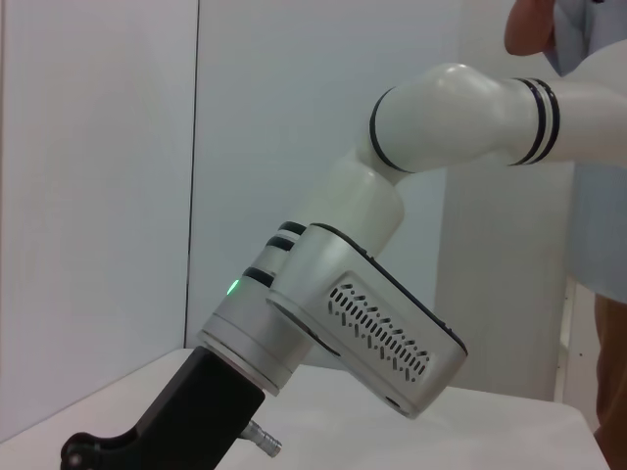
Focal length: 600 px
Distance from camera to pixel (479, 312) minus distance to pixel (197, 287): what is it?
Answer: 82.7 centimeters
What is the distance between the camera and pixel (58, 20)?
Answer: 59.5 centimeters
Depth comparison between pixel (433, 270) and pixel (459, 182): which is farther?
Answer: pixel (459, 182)
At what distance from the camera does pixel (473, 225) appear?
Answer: 175.5 centimeters
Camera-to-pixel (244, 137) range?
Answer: 89.1 centimeters
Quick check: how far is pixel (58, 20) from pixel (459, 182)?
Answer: 134.0 centimeters
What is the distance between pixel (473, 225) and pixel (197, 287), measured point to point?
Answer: 106.2 centimeters
